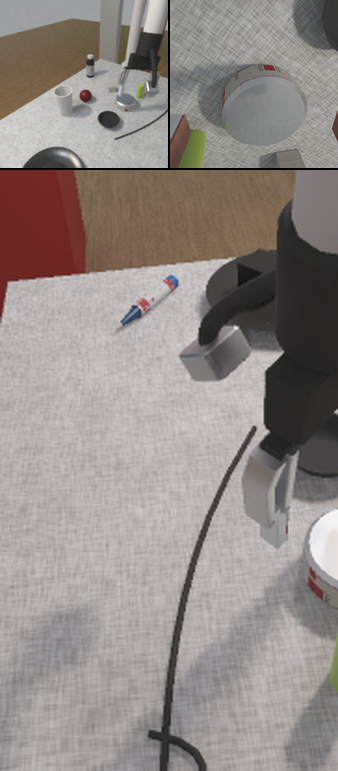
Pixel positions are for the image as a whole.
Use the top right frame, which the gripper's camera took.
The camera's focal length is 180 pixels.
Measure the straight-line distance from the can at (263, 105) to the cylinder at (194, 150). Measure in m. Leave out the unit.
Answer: 0.09
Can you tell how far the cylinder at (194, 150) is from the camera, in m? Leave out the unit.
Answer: 0.19
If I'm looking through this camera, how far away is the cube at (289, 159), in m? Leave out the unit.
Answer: 0.24
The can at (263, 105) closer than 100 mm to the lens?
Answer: Nope.
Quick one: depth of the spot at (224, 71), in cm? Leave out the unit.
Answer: 18
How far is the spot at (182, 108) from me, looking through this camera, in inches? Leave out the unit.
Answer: 8
